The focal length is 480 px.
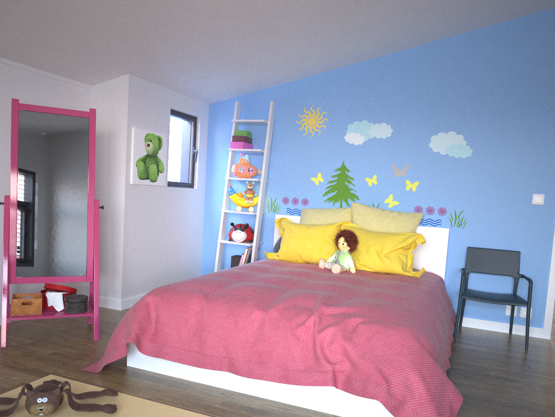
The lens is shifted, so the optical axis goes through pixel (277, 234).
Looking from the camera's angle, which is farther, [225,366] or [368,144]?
[368,144]

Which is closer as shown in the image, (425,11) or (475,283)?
(425,11)

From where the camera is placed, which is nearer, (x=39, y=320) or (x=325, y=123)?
(x=39, y=320)

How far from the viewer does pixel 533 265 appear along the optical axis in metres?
3.79

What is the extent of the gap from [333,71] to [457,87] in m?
1.07

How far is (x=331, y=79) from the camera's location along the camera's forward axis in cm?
431

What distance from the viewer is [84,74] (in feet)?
11.7

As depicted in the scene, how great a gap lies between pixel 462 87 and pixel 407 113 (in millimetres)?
463

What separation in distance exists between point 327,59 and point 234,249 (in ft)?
6.47

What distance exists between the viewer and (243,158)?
4.46 meters

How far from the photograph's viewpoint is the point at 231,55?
3.62 m

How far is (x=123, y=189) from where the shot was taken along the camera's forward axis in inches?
148

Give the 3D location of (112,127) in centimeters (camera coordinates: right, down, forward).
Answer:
(-130, -84, 377)

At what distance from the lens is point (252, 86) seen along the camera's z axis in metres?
4.44

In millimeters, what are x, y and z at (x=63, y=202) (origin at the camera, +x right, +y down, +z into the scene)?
(-1381, -207, 3092)

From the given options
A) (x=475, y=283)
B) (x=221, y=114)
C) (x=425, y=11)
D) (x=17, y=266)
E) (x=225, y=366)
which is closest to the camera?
(x=225, y=366)

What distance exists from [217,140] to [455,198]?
2.32m

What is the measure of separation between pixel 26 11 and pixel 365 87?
2.67 m

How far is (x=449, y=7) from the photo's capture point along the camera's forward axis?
3348mm

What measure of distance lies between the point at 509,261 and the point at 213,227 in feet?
8.92

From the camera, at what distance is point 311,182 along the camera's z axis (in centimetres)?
444

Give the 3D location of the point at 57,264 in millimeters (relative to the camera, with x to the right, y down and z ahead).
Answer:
(-1414, 191, 3081)

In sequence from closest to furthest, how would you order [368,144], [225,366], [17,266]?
[225,366]
[17,266]
[368,144]
